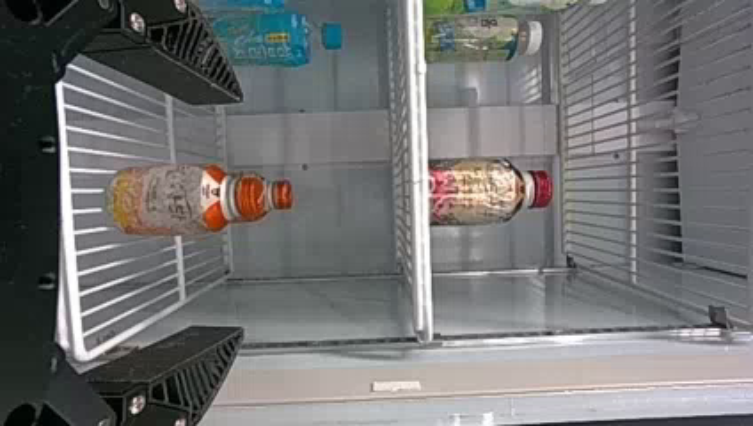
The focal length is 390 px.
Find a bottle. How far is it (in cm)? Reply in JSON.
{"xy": [167, 199], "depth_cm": 34.2}
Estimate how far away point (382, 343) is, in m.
0.350
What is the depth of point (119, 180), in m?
0.351
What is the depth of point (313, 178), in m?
0.646
